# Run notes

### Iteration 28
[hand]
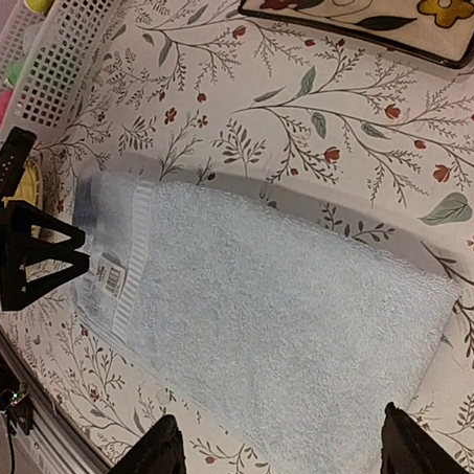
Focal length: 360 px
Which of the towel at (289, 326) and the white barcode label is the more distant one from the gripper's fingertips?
the white barcode label


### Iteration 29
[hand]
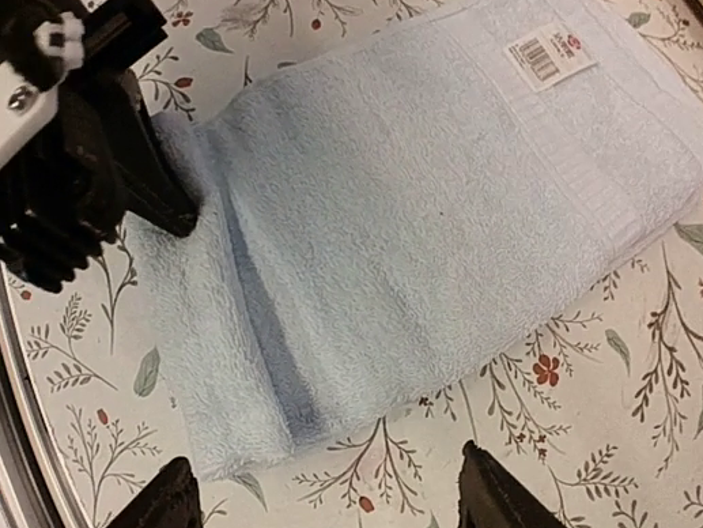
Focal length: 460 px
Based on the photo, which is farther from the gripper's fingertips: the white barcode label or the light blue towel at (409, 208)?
the white barcode label

